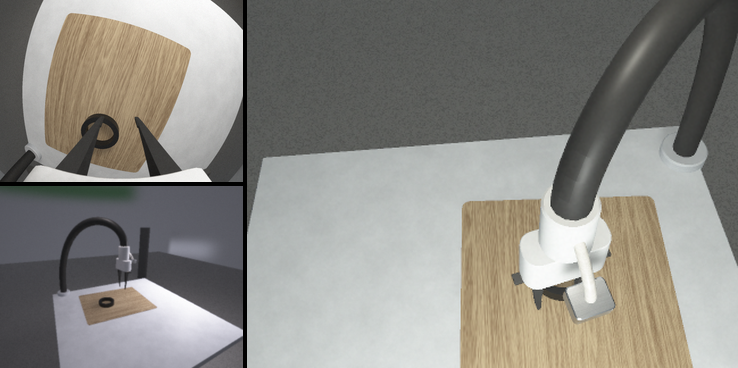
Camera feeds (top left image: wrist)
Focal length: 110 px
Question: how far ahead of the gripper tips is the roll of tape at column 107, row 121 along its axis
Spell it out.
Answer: nine centimetres

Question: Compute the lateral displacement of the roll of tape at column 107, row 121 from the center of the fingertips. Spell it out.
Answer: three centimetres to the left

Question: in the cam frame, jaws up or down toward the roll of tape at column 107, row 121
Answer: down

